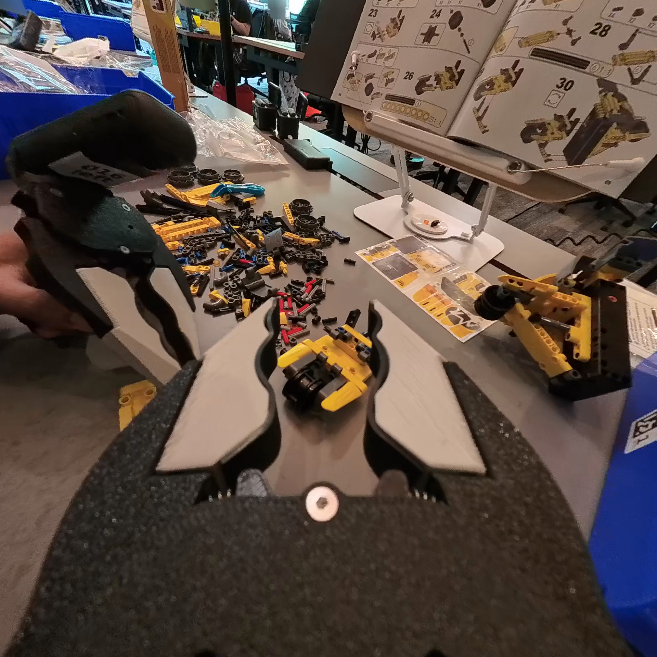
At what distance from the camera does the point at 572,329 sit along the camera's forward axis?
24.7 cm

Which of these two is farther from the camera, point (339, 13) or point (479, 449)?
point (339, 13)

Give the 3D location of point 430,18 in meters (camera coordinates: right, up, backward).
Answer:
(0.112, 0.339, -0.302)

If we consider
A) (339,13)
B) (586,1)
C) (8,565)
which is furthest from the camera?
(339,13)

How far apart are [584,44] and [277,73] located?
350.4 cm

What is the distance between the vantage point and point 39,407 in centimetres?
19.9

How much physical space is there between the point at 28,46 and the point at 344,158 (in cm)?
111.6

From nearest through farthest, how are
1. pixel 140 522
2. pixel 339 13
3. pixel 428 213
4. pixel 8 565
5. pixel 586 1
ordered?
pixel 140 522
pixel 8 565
pixel 586 1
pixel 339 13
pixel 428 213

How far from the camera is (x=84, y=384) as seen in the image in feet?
0.702

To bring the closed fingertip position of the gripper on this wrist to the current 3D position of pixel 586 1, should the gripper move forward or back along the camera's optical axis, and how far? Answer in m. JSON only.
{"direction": "forward", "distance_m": 0.074}

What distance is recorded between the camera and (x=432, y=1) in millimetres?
299

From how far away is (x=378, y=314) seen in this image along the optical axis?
0.121 m

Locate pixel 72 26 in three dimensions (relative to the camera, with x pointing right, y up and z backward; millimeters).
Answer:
(-1260, 1485, -1354)

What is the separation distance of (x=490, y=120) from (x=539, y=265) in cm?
26.1

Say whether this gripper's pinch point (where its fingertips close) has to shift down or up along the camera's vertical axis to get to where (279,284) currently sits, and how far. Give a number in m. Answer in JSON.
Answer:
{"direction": "up", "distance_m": 0.037}

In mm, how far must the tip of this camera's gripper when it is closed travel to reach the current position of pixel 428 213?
445

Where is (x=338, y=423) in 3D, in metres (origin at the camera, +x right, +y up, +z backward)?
(0.008, -0.076, -0.221)

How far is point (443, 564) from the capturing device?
45mm

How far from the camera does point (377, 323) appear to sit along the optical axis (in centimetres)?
12.2

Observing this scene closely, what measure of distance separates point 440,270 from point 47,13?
97.25 inches

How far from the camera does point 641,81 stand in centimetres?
22.4

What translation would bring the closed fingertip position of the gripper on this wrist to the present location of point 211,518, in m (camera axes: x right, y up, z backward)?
(-0.021, -0.049, 0.103)

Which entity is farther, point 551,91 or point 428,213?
point 428,213

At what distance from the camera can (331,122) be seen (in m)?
2.426

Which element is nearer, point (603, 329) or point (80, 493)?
point (80, 493)

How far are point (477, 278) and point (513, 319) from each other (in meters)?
0.124

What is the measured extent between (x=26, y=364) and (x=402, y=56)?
490 millimetres
